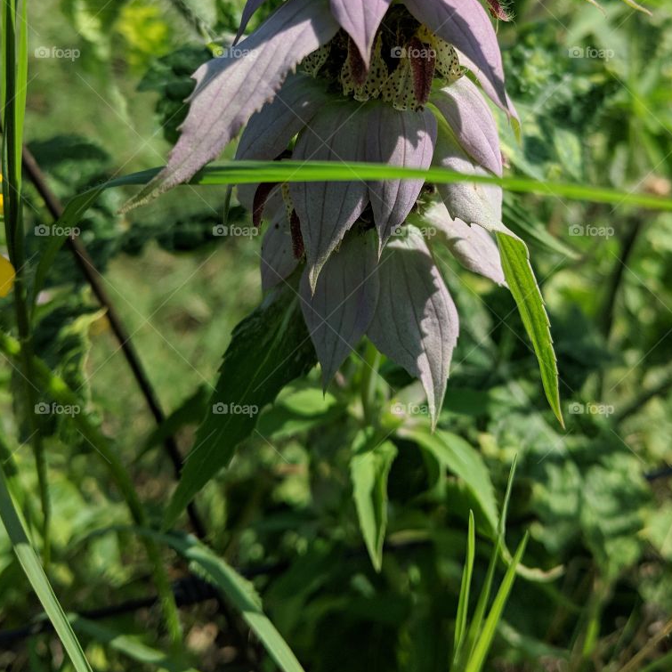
Can you tell how far the flower head near <375, 44> is from the camera, in centimeters? Leave out the unit. Answer: 18.0
So how far away from us is the green leaf near <245, 389> in this picture, in centimeters? Leave out the unit. Answer: 19.9
